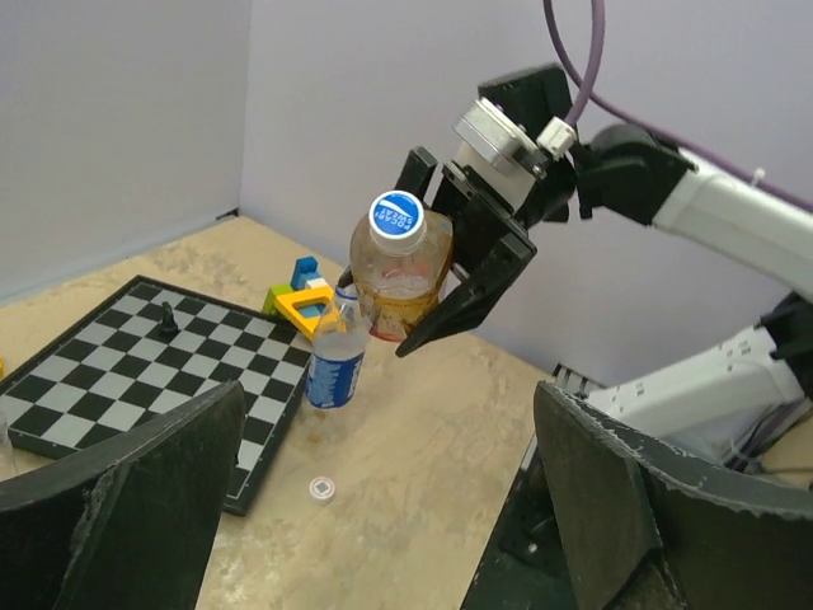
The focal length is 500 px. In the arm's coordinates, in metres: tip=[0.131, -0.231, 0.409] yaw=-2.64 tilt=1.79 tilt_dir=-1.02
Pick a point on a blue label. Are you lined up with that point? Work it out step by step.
Blue label: at (332, 378)
Where the gripper would land if lowered straight down: below the picture
Error right in the picture ≈ -0.013 m
Error up in the picture ≈ 0.300 m
Picture right, in the arm's axes = (cos(yaw), sin(yaw)) = (cos(-2.64), sin(-2.64)) = (-0.877, -0.481)
Picture up, in the arm's axes = (-sin(yaw), cos(yaw)) = (0.481, -0.877)
Move = error right · picture right + error up · picture up = -0.013 · (-0.877, -0.481) + 0.300 · (0.481, -0.877) = (0.156, -0.257) m
Target = tip + move = (0.131, -0.231) + (0.156, -0.257) = (0.287, -0.488) m
Distance to move = √(0.156² + (-0.257)²) = 0.301 m
Lined up (within 0.02 m)? 0.301 ≥ 0.02, so no
